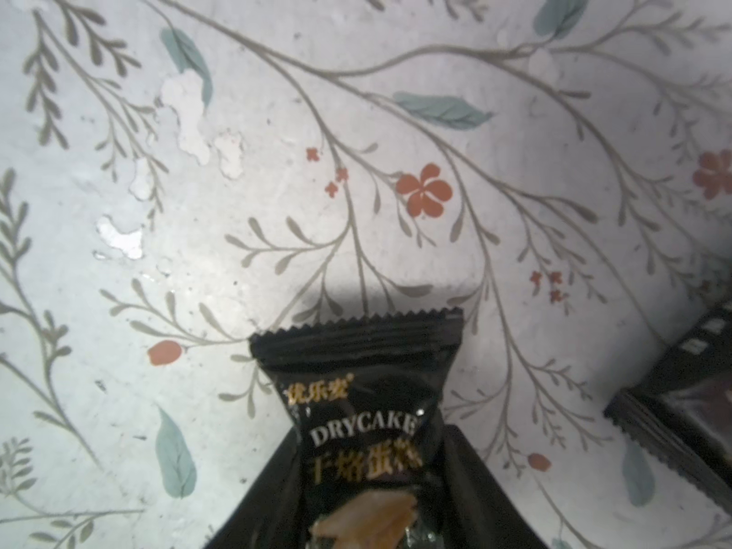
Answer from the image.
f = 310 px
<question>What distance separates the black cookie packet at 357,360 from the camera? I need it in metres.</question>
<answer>I'd estimate 0.085 metres.</answer>
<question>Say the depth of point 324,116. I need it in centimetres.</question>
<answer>That's 8.8 centimetres.</answer>
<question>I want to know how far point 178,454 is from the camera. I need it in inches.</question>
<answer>Depth: 4.1 inches.</answer>
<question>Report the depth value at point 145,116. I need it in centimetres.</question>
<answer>Around 8.8 centimetres.</answer>
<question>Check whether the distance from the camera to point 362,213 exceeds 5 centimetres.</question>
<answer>yes</answer>
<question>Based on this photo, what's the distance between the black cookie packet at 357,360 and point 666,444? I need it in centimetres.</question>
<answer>Around 9.5 centimetres.</answer>
